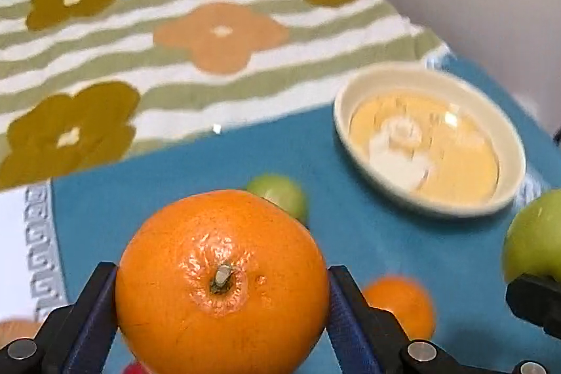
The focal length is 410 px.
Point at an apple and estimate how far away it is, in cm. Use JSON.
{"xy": [282, 191], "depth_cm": 27.8}
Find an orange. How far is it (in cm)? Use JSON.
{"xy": [220, 280], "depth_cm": 9.0}
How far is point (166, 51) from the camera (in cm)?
80.7
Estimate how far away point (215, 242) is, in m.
0.097
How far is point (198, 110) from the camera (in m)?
0.697
